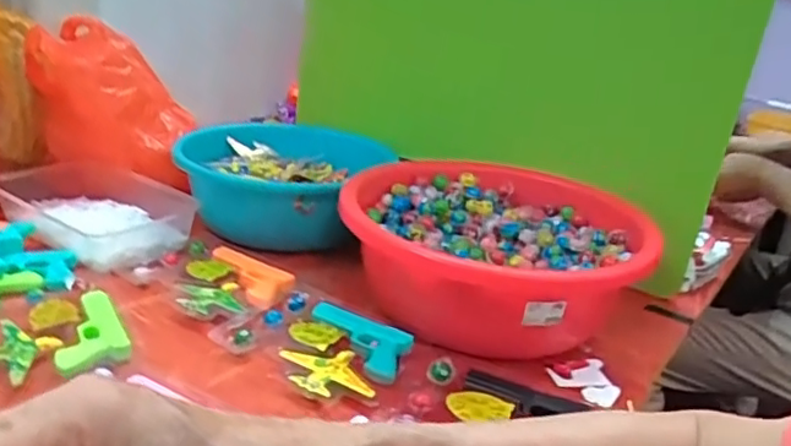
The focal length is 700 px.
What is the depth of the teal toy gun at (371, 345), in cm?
64.9
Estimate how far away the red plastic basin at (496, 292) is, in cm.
73.0
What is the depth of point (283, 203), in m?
0.865
